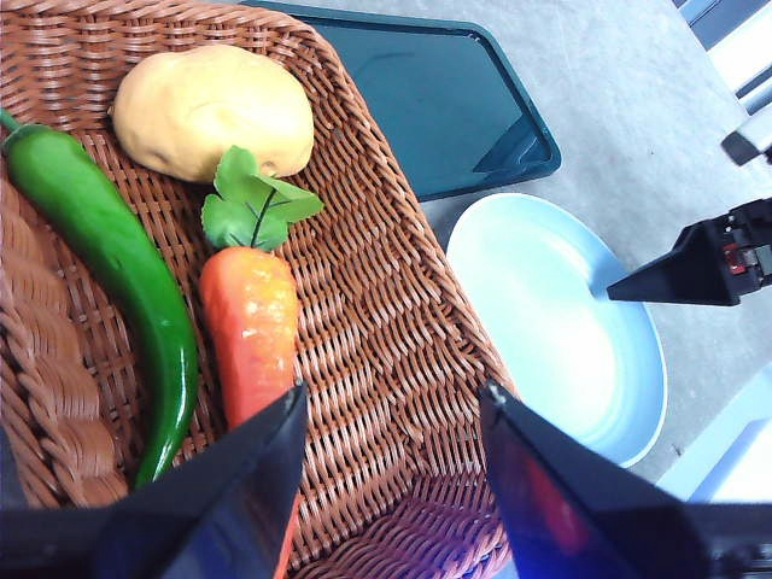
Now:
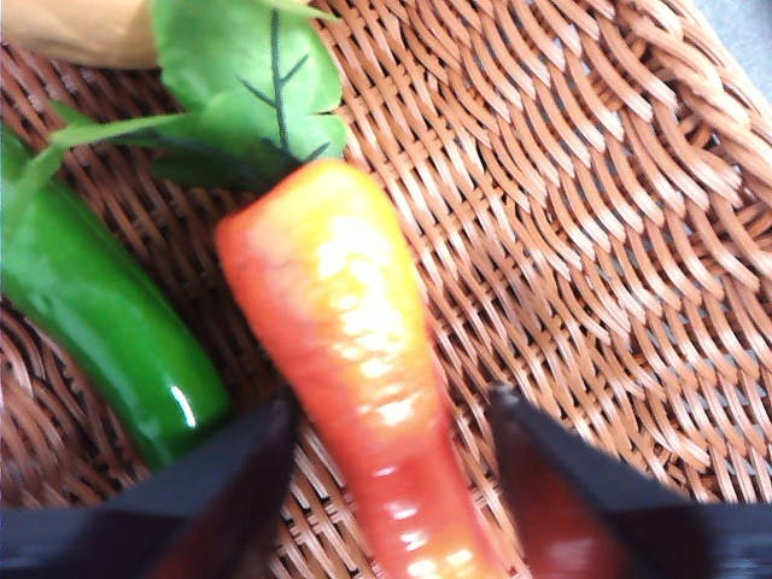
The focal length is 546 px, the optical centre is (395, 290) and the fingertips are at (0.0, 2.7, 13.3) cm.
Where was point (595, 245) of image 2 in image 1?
[382, 318]
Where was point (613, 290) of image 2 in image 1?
[388, 343]
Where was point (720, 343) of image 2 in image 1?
[433, 371]
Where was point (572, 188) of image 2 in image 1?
[375, 291]
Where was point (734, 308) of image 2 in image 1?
[437, 351]
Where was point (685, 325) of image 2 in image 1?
[418, 361]
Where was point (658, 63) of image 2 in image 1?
[415, 242]
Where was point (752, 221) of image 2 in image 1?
[444, 309]
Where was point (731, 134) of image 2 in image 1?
[438, 272]
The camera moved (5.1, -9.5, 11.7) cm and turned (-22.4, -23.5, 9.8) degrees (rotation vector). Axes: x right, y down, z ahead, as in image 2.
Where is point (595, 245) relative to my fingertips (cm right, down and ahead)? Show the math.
In image 1: (382, 318)
Lens distortion: small
Without the rotation = (382, 318) rotated by (22.4, 23.5, -9.8) degrees = (611, 68)
Shift in y = 68 − 245 = -177 px
Pixels from centre = 68 − 290 = -222 px
Depth = (focal length × move down − pixels from centre × move ahead) ÷ shift = (546 × (-9.5) − (-222) × 11.7) ÷ (-177) = (-5187 − (-2597.4)) ÷ (-177) = -2589.6 ÷ (-177) = 14.6 cm
Right of the camera = (x − centre x) × depth ÷ focal length = (595 − 395) × 14.6 ÷ 546 = 5.3 cm
Down from the camera = (y − centre y) × depth ÷ focal length = (245 − 290) × 14.6 ÷ 546 = -1.2 cm
From the fingertips = (right, down, depth) − fingertips = (5.3, -1.2, 14.6) − (0.0, 2.7, 13.3) = (5.3, -3.9, 1.3) cm
Between the fingers? no
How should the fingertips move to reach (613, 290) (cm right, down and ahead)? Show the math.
In image 1: (388, 343)
Lens distortion: small
Without the rotation = (388, 343) rotated by (22.4, 23.5, -9.8) degrees = (621, 96)
Shift in y = 96 − 290 = -194 px
Pixels from centre = 96 − 290 = -194 px
Depth = (focal length × move down − pixels from centre × move ahead) ÷ shift = (546 × (-9.5) − (-194) × 11.7) ÷ (-194) = (-5187 − (-2269.8)) ÷ (-194) = -2917.2 ÷ (-194) = 15.0 cm
Right of the camera = (x − centre x) × depth ÷ focal length = (613 − 395) × 15.0 ÷ 546 = 6.0 cm
Down from the camera = (y − centre y) × depth ÷ focal length = (290 − 290) × 15.0 ÷ 546 = 0.0 cm
From the fingertips = (right, down, depth) − fingertips = (6.0, 0.0, 15.0) − (0.0, 2.7, 13.3) = (6.0, -2.7, 1.7) cm
Between the fingers? no
